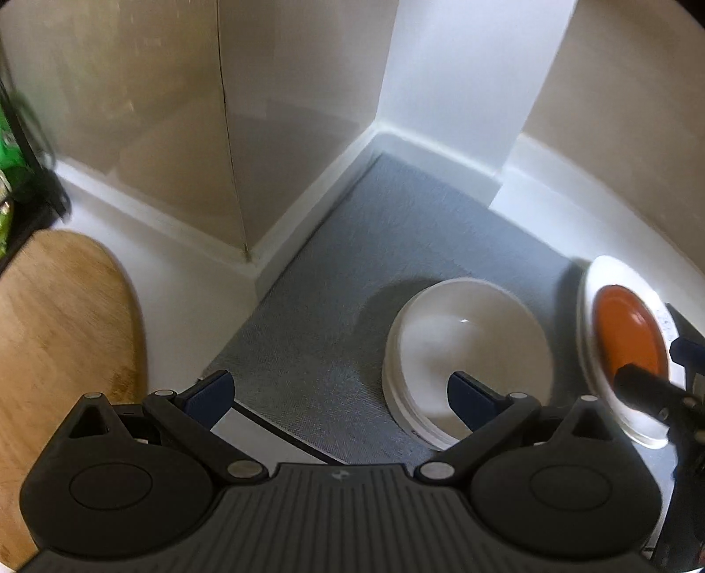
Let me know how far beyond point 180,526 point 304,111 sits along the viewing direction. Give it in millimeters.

139 millimetres.

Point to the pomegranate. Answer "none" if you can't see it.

none

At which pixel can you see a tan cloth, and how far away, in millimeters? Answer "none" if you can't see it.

none

